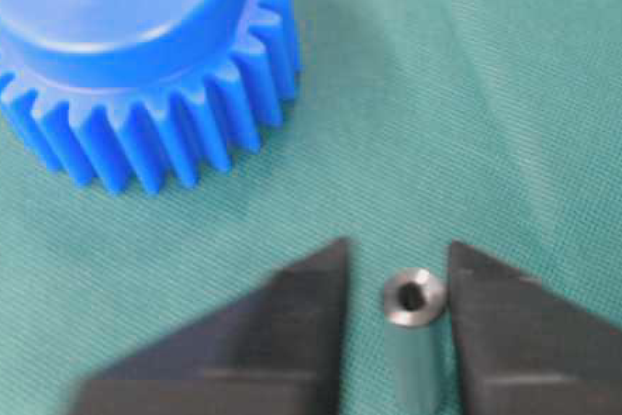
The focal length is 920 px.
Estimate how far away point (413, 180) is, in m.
0.23
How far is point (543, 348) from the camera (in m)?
0.10
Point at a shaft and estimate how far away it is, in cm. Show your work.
Location: (415, 341)
Opposite edges: (384, 342), (439, 342)
Size in pixels = 439 − 384 = 55 px
Real size ≈ 1.0 cm
Distance from the camera = focal length × real size / size in pixels = 920 × 1.0 / 55 = 16.7 cm
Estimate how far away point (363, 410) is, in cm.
20.0
